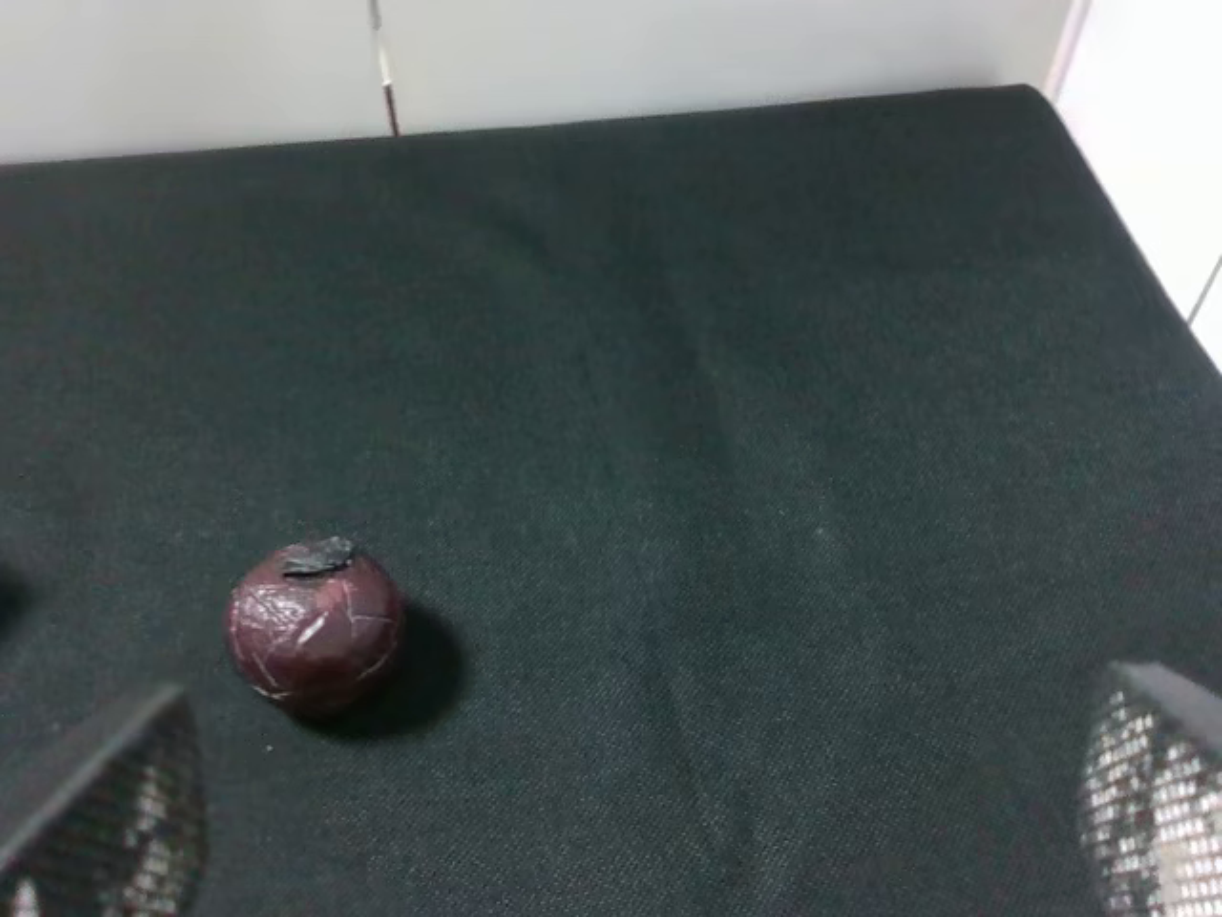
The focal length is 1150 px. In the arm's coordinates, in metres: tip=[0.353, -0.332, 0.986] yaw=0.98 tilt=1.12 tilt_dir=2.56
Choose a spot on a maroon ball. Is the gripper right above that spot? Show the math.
Maroon ball: at (316, 612)
Spot straight below the gripper: below the image
Gap right in the image ≈ -0.104 m
Gap up in the image ≈ 0.160 m
Image right, in the arm's axes = (cos(yaw), sin(yaw)) = (cos(0.98), sin(0.98)) = (0.557, 0.830)
Image up, in the arm's axes = (-sin(yaw), cos(yaw)) = (-0.830, 0.557)
Move = gap right × image right + gap up × image up = -0.104 × (0.557, 0.830) + 0.160 × (-0.830, 0.557) = (-0.191, 0.003) m
Goal = tip + move = (0.353, -0.332) + (-0.191, 0.003) = (0.162, -0.329) m
Distance to move = √((-0.191)² + 0.003²) = 0.191 m
Lined up (within 0.02 m)? 0.191 ≥ 0.02, so no
